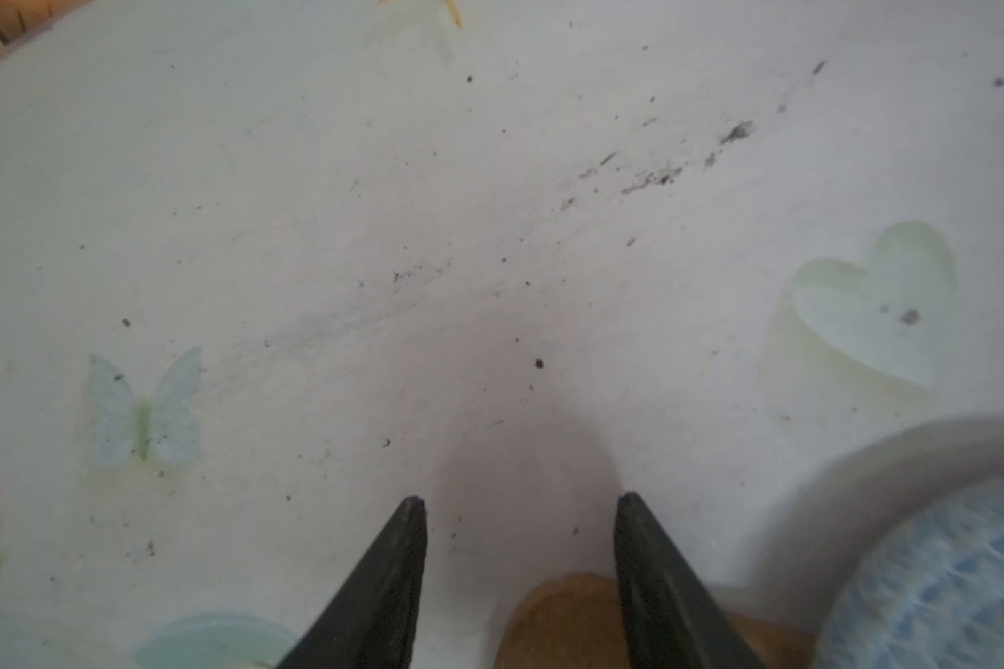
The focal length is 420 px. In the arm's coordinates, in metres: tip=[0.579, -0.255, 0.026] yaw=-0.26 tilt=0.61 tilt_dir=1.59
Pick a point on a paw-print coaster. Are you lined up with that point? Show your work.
Paw-print coaster: pixel (559, 621)
Spot straight below the gripper: (523, 513)
Error right in the picture ≈ 0.009 m
Error up in the picture ≈ -0.020 m
Picture right, in the arm's axes = (cos(yaw), sin(yaw)) = (cos(-0.26), sin(-0.26)) = (0.966, -0.257)
Picture up, in the arm's axes = (-sin(yaw), cos(yaw)) = (0.257, 0.966)
Move = error right · picture right + error up · picture up = 0.009 · (0.966, -0.257) + (-0.020) · (0.257, 0.966) = (0.004, -0.022) m
New position = tip + move = (0.579, -0.255) + (0.004, -0.022) = (0.583, -0.277) m
Length of the move = √(0.004² + (-0.022)²) = 0.022 m
Lined up (within 0.02 m)? 0.022 ≥ 0.02, so no
